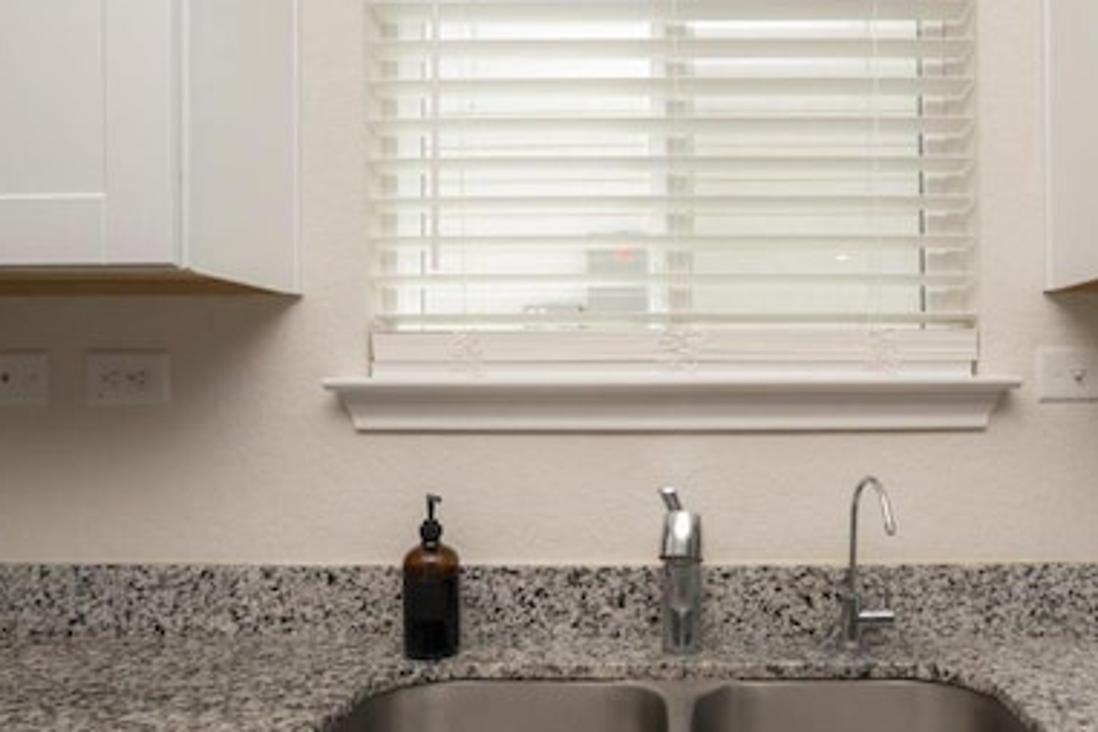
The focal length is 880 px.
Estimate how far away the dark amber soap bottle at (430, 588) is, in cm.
125.0
